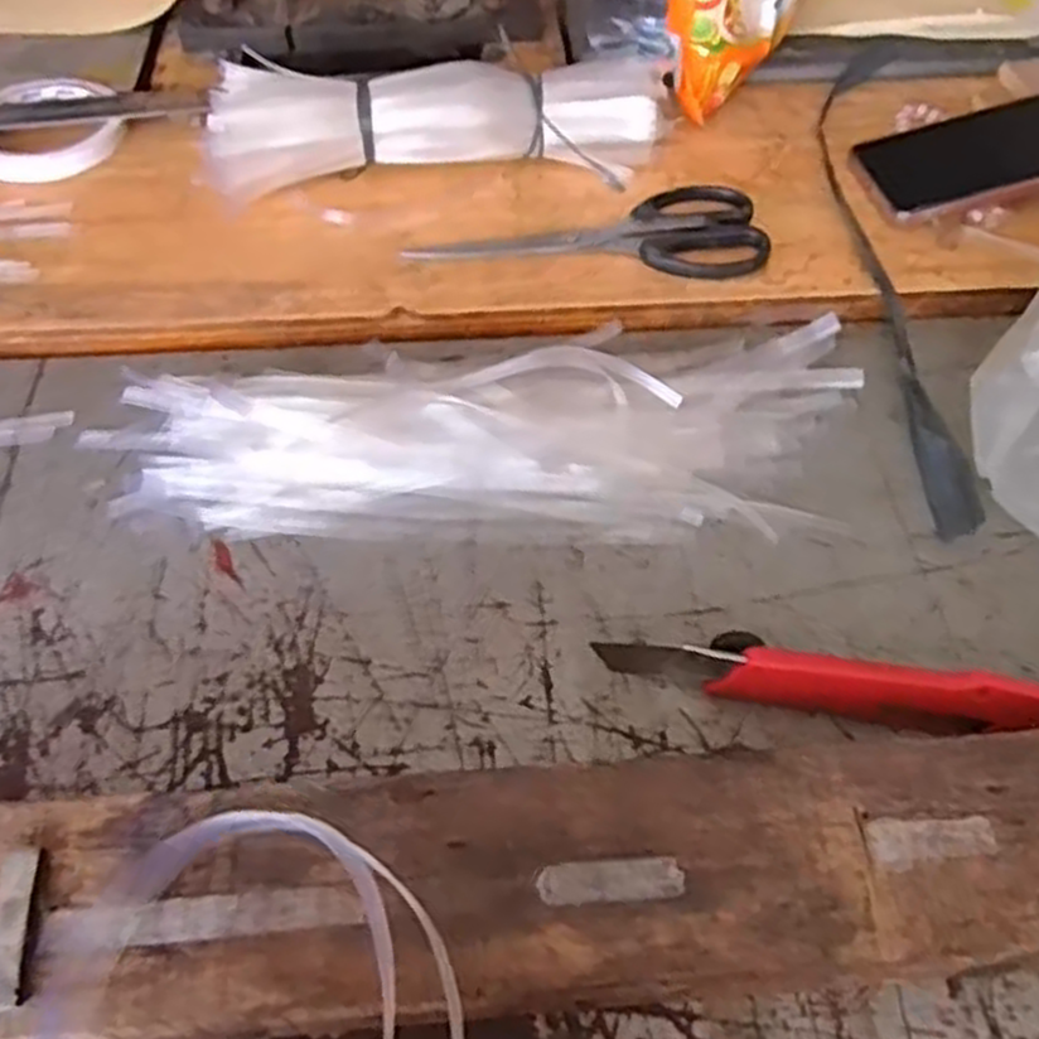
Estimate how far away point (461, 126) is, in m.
0.533
